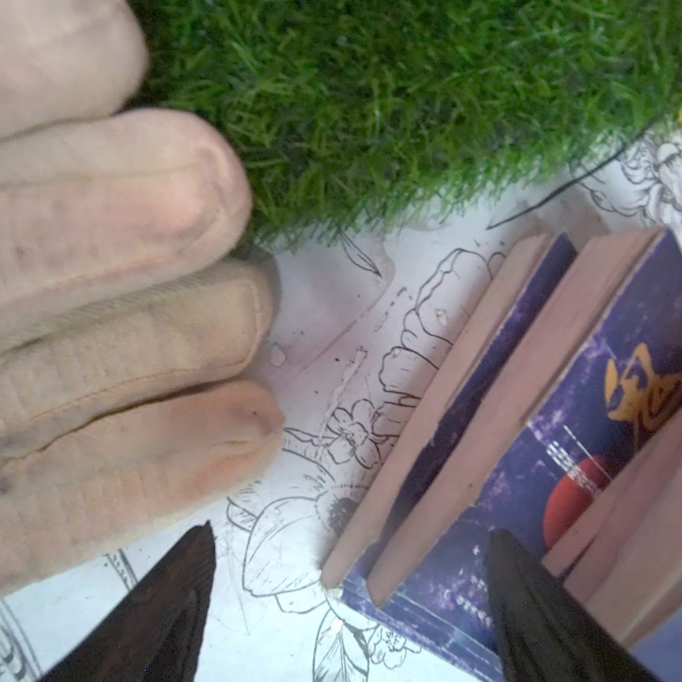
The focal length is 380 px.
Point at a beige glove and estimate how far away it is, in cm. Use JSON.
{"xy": [26, 330], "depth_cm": 9.0}
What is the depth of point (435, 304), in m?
0.153
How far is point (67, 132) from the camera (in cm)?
8.2
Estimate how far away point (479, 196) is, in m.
0.158
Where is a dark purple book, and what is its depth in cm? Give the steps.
Position in the image: (629, 377)
Endpoints: (408, 637), (677, 245)
Size in the image = sqrt((677 - 408)^2 + (637 - 245)^2) = 475 px
Physical size ≈ 15.0 cm
Depth = focal length * physical size / size in the image = 380 * 15.0 / 475 = 12.0 cm
